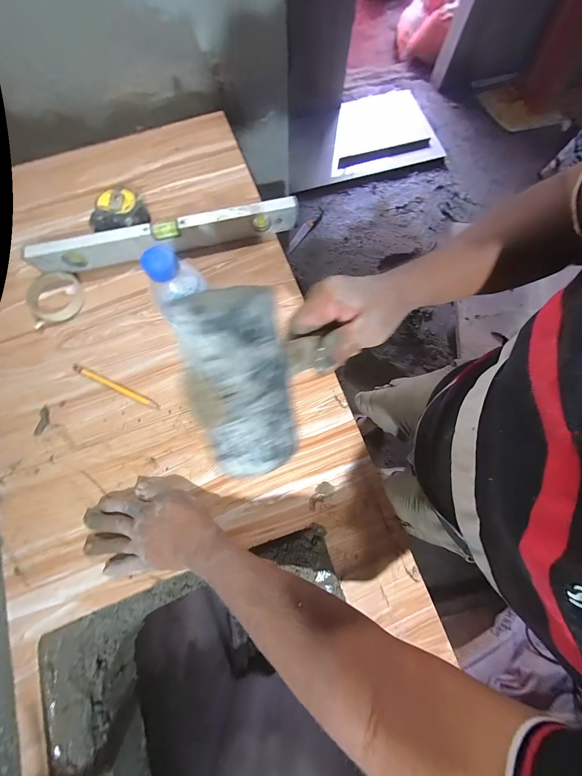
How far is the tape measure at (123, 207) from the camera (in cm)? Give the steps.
Edge pixels: (89, 217), (150, 217)
True size parallel to the image plane ≈ 11.2 cm
Apparent size = 150 - 89 = 61 px
Focal length ≈ 270 px
Depth = focal length × true size / apparent size = 270 × 11.2 / 61 = 49.6 cm
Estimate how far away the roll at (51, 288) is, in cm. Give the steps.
Edge pixels: (26, 298), (84, 298)
True size parallel to the image plane ≈ 10.1 cm
Apparent size = 84 - 26 = 58 px
Depth = focal length × true size / apparent size = 270 × 10.1 / 58 = 47.0 cm
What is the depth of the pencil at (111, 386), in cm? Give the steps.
Edge pixels: (73, 367), (159, 407)
True size parallel to the image plane ≈ 15.2 cm
Apparent size = √((159 - 73)² + (407 - 367)²) = 95 px
Depth = focal length × true size / apparent size = 270 × 15.2 / 95 = 43.2 cm
